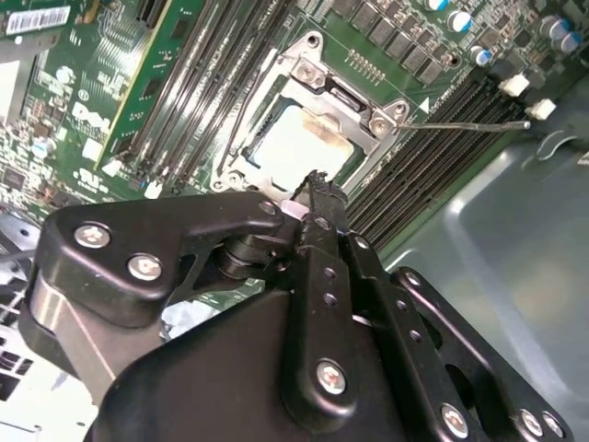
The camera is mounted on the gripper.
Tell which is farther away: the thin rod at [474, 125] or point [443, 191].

It's point [443, 191].

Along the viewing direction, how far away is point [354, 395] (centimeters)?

That's 6.2 centimeters.

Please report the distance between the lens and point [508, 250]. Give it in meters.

The camera is 0.173 meters from point [508, 250].

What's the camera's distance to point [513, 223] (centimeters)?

It's 17.9 centimeters away.

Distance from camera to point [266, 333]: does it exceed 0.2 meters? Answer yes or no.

No

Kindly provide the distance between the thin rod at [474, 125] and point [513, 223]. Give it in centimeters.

Around 5.2 centimeters.

